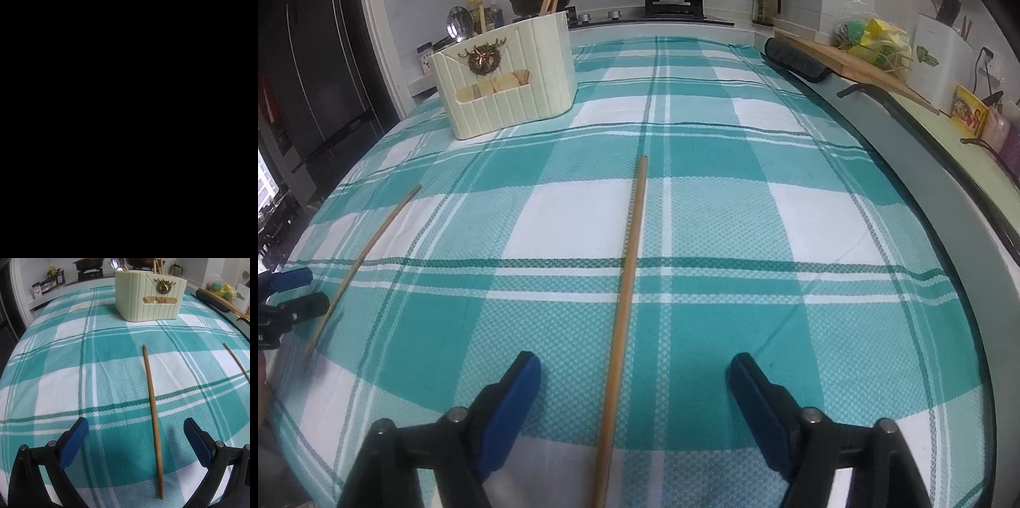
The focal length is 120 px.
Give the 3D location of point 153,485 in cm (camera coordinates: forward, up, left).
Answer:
(8.9, -11.1, -2.8)

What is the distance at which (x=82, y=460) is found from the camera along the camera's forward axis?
107 millimetres

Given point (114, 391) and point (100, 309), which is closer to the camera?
point (114, 391)

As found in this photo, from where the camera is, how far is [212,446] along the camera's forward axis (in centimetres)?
5.7

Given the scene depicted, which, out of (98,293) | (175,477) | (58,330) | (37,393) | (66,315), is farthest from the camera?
(98,293)

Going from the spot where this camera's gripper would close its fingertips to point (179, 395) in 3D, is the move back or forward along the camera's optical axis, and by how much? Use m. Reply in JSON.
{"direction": "forward", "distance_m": 0.020}

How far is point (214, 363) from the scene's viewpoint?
0.609ft

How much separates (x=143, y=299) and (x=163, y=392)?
0.200 metres

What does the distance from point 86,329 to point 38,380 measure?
153 mm

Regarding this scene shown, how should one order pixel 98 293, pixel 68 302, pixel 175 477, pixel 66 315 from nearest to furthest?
pixel 175 477
pixel 66 315
pixel 68 302
pixel 98 293

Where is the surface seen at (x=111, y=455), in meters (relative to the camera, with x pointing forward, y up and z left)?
(0.112, -0.078, 0.016)

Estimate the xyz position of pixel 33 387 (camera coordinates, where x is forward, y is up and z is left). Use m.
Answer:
(0.160, -0.007, 0.158)

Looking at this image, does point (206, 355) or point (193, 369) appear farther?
point (206, 355)

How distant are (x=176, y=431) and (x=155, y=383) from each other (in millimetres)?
70

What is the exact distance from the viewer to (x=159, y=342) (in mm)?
210

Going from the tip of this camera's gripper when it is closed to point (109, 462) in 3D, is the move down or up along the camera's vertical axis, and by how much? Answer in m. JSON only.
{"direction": "down", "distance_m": 0.048}

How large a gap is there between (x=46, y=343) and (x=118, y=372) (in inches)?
7.80

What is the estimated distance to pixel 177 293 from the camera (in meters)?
0.205

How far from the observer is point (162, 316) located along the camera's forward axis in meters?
0.257

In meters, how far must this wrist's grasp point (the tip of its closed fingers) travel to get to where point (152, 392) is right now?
0.040

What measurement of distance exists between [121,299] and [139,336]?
0.119m

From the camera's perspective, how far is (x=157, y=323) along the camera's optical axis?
0.254m

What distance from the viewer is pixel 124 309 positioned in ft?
0.789

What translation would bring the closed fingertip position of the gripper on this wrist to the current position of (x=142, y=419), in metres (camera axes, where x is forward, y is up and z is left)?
(0.005, -0.006, -0.009)

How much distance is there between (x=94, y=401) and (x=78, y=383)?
0.038 metres

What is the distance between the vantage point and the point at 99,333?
0.750 ft

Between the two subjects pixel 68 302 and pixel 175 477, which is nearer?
pixel 175 477
